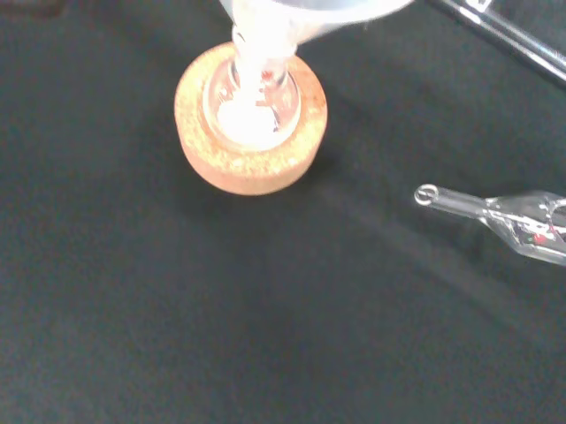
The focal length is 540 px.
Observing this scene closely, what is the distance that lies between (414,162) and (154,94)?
15.3 cm

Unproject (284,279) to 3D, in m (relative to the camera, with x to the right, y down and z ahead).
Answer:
(-0.001, 0.035, 0.284)

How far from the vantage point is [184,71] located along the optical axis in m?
0.313

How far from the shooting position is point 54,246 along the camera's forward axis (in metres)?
0.277

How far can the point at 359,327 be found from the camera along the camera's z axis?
0.924 ft

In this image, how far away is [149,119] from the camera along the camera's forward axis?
0.991 feet

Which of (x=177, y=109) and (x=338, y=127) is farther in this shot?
(x=338, y=127)

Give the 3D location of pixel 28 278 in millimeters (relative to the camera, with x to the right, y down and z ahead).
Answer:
(-128, 33, 271)

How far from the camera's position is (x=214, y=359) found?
10.60 inches

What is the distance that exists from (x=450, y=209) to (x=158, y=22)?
7.88 inches

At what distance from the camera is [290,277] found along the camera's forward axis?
11.22 inches

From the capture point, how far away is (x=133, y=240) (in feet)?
0.924

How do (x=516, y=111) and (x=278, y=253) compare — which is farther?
(x=516, y=111)

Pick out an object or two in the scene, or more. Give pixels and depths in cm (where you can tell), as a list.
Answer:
- cork ring [253,170]
- small round-bottom flask [253,98]: 25.1 cm
- small clear glass scoop [505,212]

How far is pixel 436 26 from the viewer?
0.340 meters

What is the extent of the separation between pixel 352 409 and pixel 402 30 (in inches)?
8.86

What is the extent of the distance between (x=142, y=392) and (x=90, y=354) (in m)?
0.031

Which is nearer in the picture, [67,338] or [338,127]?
[67,338]
